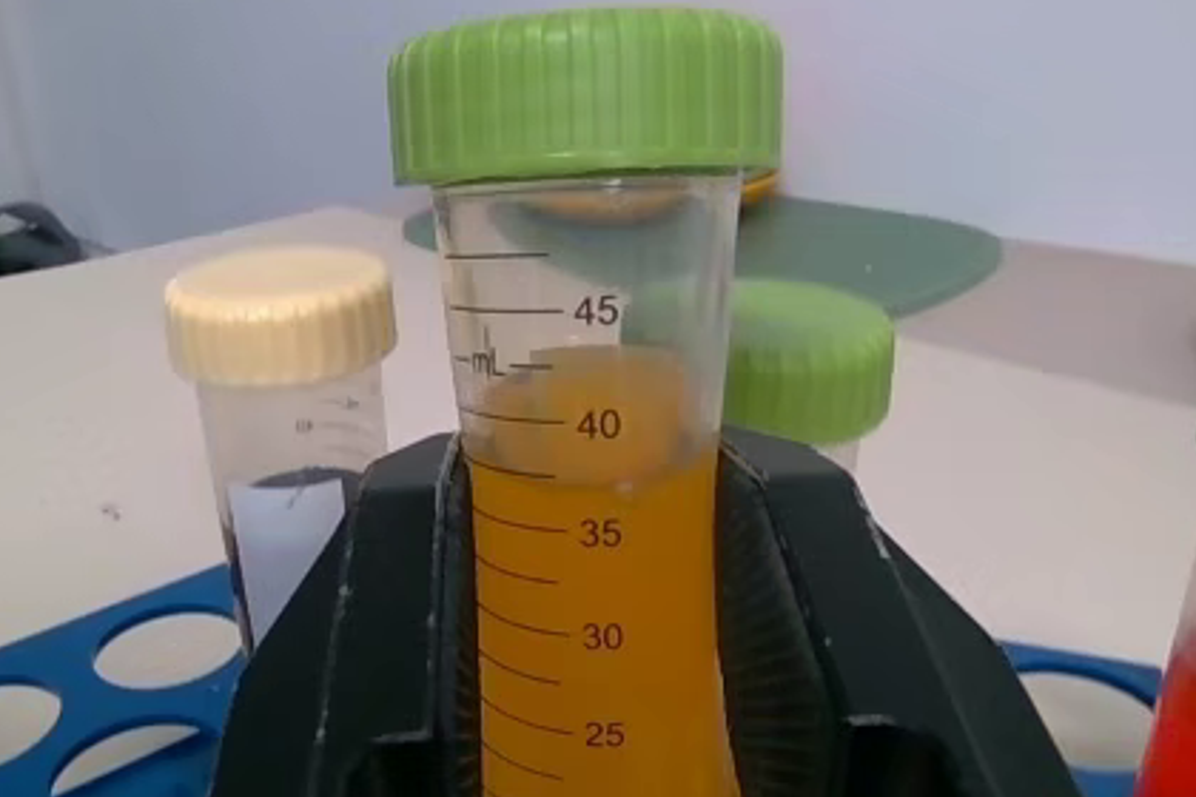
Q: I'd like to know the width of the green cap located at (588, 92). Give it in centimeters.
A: 1.1 cm.
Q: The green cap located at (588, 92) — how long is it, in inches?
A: 1.2 in.
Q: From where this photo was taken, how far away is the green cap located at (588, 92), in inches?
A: 3.1 in.
